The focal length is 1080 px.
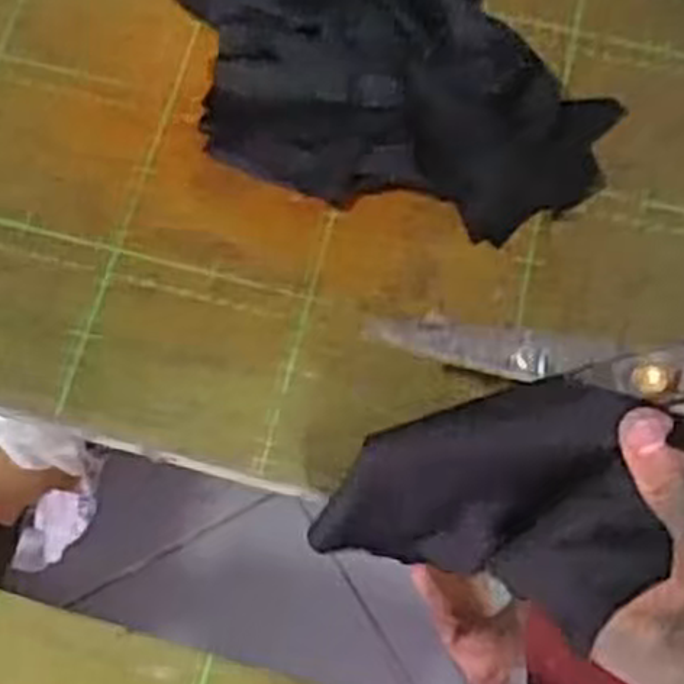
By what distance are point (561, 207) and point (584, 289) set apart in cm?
4.6

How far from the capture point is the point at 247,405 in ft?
1.719

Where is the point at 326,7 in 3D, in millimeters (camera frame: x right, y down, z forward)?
(-10, -179, 603)

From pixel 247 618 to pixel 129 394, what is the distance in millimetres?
864

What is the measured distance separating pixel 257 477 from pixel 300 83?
21.0 centimetres

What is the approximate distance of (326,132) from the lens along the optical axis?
0.574m

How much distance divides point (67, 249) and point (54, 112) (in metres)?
0.086

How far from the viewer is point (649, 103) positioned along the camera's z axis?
617 mm

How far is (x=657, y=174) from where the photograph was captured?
60.3 centimetres

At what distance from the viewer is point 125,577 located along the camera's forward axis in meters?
1.304

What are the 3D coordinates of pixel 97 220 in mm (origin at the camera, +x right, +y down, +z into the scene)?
(-126, -62, 551)

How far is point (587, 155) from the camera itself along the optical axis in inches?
23.55

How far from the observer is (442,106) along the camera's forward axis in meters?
0.579

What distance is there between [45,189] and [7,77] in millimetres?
78

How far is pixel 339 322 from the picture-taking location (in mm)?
541

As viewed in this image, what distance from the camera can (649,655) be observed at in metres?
0.382

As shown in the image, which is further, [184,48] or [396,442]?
[184,48]

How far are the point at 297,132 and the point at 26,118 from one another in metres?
0.145

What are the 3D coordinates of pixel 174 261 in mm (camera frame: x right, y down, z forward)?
(-86, -41, 548)
